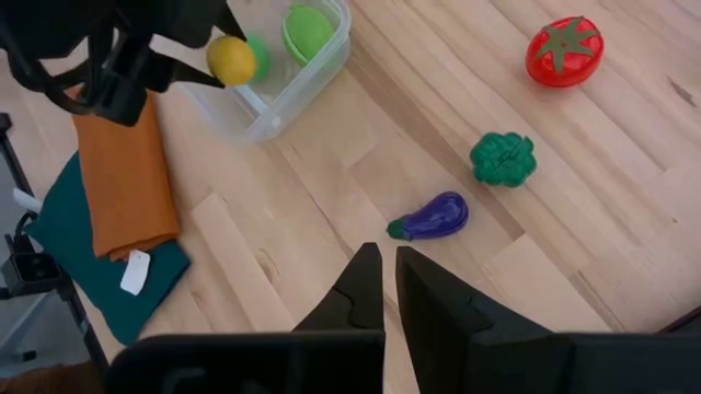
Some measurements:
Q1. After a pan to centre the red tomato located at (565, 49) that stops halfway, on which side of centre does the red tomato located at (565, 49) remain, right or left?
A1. right

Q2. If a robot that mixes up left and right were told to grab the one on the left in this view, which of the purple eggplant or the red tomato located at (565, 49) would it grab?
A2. the red tomato

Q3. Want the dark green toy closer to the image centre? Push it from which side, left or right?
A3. right

